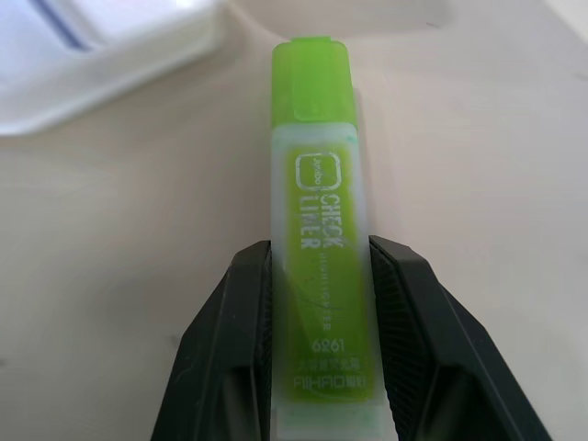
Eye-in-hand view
- Tell me if the spot at pixel (308, 214) is nearer to the camera than 200mm.
= Yep
- Let me know the depth of the lime-green highlighter at (321, 193). In millimeters, please. Just the number.
= 88
- Who's farther from the camera here, the spot at pixel (195, 41) or the spot at pixel (193, 336)?
= spot at pixel (195, 41)
- For this image, is the spot at pixel (354, 357) less than 110mm away from the camera?
= Yep
- Can you tell if the spot at pixel (389, 384) is more than 35mm away from the camera?
= Yep
- Please report the distance between the lens and the spot at pixel (166, 405). In millimeters, please. Just the number.
= 53
- How far away does the spot at pixel (323, 225) sit from the point where this was shot? In millimeters, please. Just the number.
= 85
